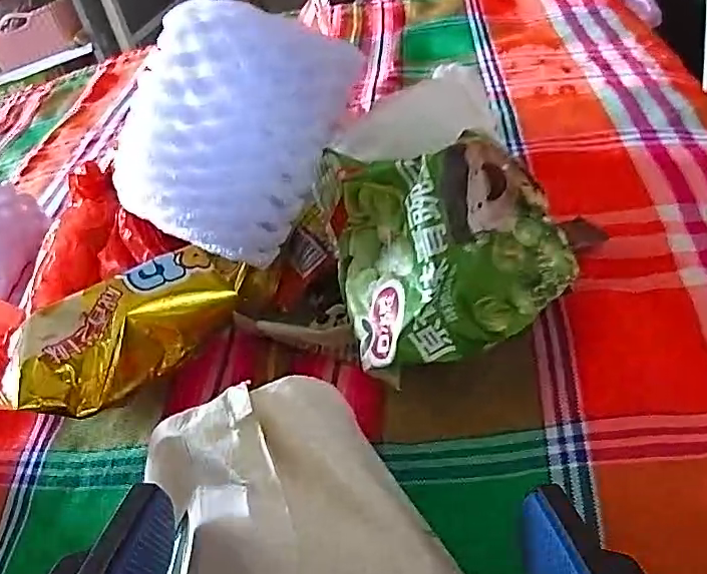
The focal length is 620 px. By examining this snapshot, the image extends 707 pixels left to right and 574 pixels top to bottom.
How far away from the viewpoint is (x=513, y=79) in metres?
0.293

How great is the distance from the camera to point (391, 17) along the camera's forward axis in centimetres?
39.4

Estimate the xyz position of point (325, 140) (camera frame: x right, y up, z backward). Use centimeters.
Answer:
(-0.7, 3.8, -15.7)

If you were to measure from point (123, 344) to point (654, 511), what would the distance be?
0.455 ft

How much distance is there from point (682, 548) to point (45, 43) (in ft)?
3.907

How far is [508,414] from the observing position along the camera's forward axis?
0.153 m

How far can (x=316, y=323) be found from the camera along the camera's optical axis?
0.178 metres

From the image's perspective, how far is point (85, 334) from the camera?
150 mm

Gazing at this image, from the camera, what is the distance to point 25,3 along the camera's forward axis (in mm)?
947

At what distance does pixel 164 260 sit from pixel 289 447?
0.074m

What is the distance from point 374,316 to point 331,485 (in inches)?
1.99

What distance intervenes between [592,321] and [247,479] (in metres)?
0.108

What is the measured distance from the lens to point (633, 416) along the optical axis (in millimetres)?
143

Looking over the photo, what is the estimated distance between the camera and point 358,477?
4.53 inches

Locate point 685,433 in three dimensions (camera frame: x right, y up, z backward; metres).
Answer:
(0.084, -0.035, -0.136)

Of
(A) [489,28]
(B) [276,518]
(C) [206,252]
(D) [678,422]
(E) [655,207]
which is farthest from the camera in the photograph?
(A) [489,28]

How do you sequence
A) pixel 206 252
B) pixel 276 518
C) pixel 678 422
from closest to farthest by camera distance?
pixel 276 518
pixel 678 422
pixel 206 252

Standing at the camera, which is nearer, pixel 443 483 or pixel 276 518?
pixel 276 518

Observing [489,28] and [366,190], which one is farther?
[489,28]

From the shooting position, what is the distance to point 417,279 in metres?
0.146

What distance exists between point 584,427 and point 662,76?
0.216 meters

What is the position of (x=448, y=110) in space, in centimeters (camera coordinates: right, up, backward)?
(3.2, 5.9, -19.8)

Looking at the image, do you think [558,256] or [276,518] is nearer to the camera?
[276,518]
